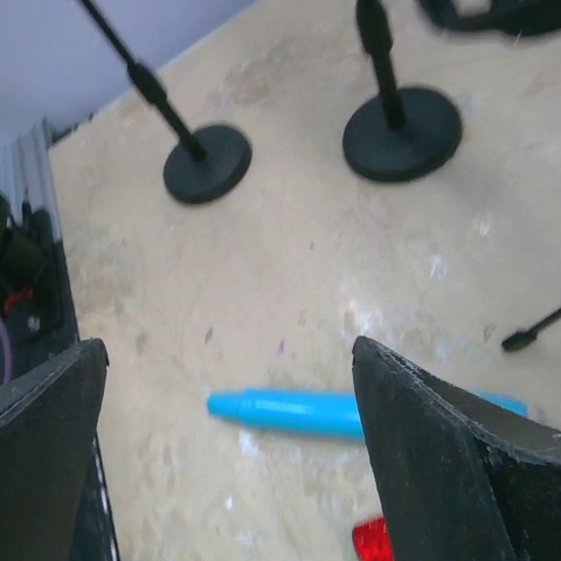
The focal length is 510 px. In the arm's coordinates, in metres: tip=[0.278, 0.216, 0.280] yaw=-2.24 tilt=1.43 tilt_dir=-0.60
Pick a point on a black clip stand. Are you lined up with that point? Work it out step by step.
Black clip stand: pixel (401, 139)
Where the gripper would land if lowered straight down: (391, 522)
Error right in the picture ≈ 0.073 m
Error up in the picture ≈ 0.313 m
Picture right, in the arm's axes = (cos(yaw), sin(yaw)) = (cos(-2.24), sin(-2.24)) = (-0.620, -0.784)
Picture up, in the arm's axes = (-sin(yaw), cos(yaw)) = (0.784, -0.620)
Move = error right × picture right + error up × picture up = 0.073 × (-0.620, -0.784) + 0.313 × (0.784, -0.620) = (0.200, -0.251) m
New position = tip + move = (0.278, 0.216) + (0.200, -0.251) = (0.478, -0.035) m
Distance to move = √(0.200² + (-0.251)²) = 0.321 m
Lined up (within 0.02 m)? 0.321 ≥ 0.02, so no
